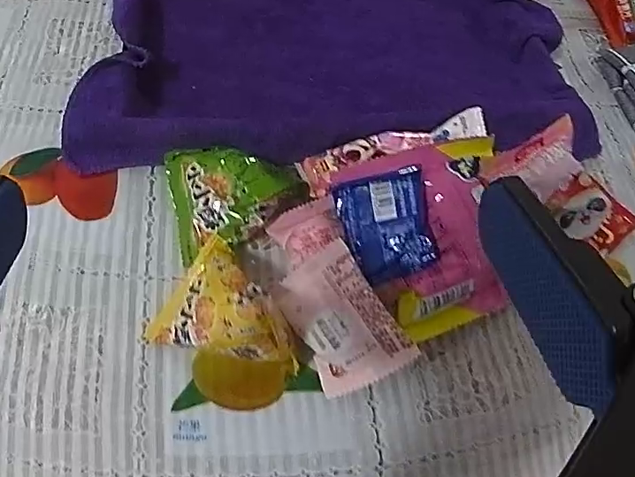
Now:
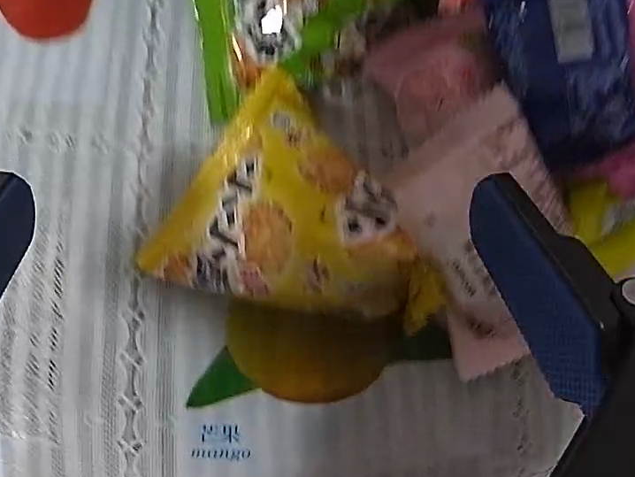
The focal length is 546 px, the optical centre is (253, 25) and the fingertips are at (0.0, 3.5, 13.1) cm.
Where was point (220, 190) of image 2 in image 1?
[185, 294]
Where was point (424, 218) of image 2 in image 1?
[295, 307]
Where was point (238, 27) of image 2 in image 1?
[195, 214]
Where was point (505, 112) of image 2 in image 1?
[341, 252]
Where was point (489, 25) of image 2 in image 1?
[338, 204]
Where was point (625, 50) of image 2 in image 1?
[419, 212]
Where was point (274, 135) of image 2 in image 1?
[212, 267]
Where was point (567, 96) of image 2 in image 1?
[380, 241]
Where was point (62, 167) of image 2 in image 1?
[101, 288]
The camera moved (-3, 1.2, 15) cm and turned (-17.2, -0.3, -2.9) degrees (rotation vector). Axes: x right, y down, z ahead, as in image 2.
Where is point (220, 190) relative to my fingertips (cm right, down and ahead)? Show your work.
Same point in image 1: (185, 294)
Lens distortion: too large to triangulate
Estimated depth ~ 14.0 cm
Right of the camera ~ -0.9 cm
Down from the camera ~ 4.4 cm
From the fingertips = (right, down, depth) - fingertips = (-0.9, 4.4, 14.0) - (0.0, 3.5, 13.1) = (-0.9, 0.9, 0.9) cm
Between the fingers? maybe
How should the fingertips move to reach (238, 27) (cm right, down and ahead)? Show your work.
Same point in image 1: (195, 214)
Lens distortion: too large to triangulate
Estimated depth ~ 16.9 cm
Right of the camera = (x - centre x) * depth / focal length = (238 - 253) * 16.9 / 546 = -0.5 cm
Down from the camera = (y - centre y) * depth / focal length = (27 - 25) * 16.9 / 546 = 0.1 cm
From the fingertips = (right, down, depth) - fingertips = (-0.5, 0.1, 16.9) - (0.0, 3.5, 13.1) = (-0.5, -3.4, 3.8) cm
Between the fingers? no
